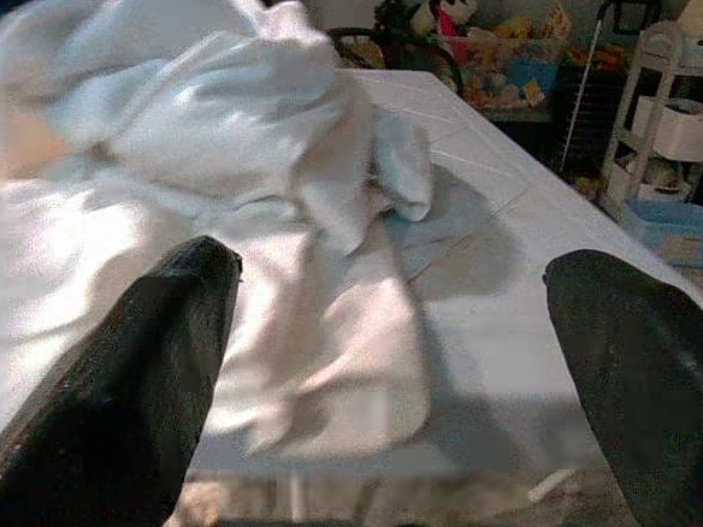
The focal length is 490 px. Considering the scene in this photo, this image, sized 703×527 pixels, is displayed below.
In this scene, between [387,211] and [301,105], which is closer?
[301,105]

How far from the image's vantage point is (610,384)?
8.0 cm

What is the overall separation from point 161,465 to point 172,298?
2.3 cm

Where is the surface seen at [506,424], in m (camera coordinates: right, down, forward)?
(0.060, 0.063, 0.192)

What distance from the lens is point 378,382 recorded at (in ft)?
0.593

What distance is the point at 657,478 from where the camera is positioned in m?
0.069

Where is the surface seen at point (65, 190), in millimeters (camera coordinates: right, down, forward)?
(-119, -30, 202)

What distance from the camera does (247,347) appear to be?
162 mm

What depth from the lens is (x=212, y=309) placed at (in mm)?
85

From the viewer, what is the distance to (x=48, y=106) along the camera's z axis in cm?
21.3

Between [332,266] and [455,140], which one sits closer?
[332,266]

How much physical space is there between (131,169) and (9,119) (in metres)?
0.055

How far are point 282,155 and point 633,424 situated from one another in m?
0.177

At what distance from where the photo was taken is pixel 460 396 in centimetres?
18.1

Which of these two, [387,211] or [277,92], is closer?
[277,92]

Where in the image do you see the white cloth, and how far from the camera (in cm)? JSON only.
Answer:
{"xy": [208, 208], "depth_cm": 21.6}

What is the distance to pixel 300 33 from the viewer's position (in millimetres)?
232

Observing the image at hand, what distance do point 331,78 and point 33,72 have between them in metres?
0.131
